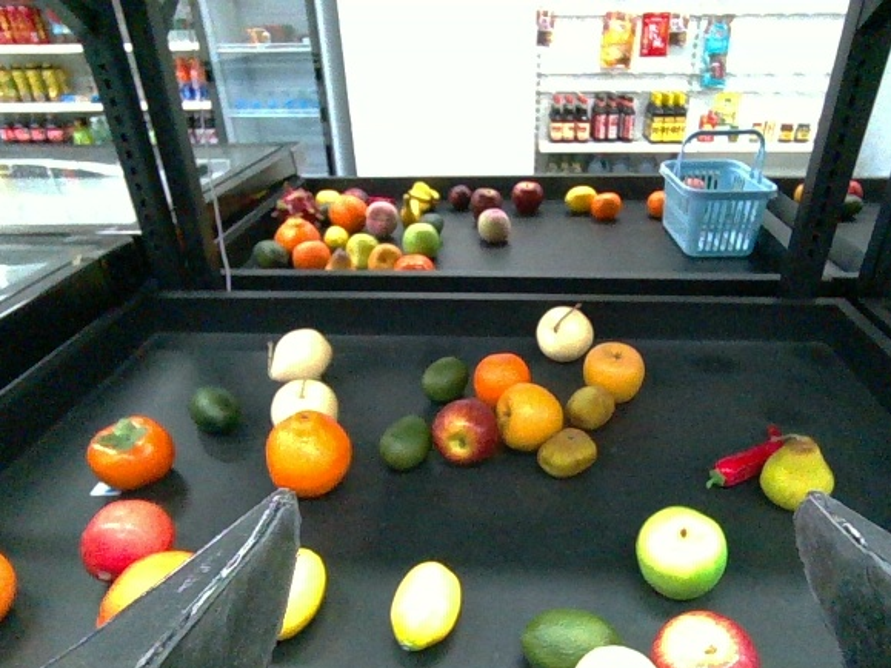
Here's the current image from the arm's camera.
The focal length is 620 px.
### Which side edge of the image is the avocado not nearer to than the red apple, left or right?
right

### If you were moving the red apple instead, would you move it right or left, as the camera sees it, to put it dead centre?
left

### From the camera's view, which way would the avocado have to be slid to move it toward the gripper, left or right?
left

